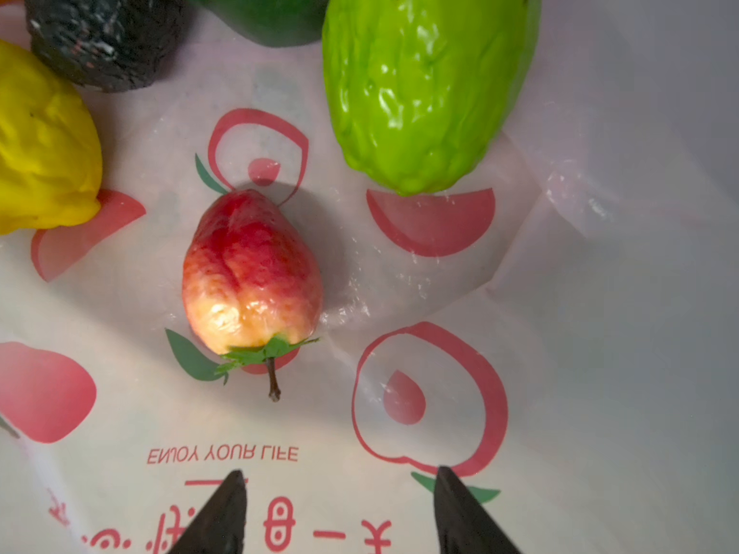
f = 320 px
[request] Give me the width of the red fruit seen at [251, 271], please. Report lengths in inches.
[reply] 2 in
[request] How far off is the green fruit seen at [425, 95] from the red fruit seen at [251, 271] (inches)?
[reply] 3 in
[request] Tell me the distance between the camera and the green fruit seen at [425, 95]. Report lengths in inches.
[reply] 4 in
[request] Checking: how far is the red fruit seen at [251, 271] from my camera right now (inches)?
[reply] 5 in
